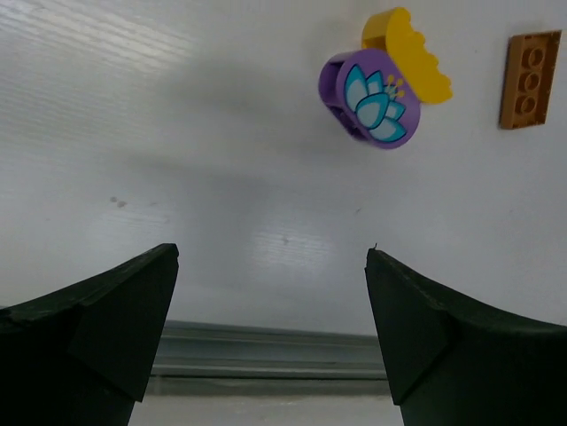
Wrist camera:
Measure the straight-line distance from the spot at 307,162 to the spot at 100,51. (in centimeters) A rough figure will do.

They're about 14 centimeters apart.

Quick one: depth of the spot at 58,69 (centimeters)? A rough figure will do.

The camera is 18 centimeters from the spot at 58,69.

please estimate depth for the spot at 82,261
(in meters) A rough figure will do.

It's roughly 0.22 meters from the lens.

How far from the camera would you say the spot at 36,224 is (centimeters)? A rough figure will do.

It's 21 centimeters away.

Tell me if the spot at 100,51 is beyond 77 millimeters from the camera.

yes

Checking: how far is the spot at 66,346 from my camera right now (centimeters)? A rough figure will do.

Somewhere near 8 centimeters.

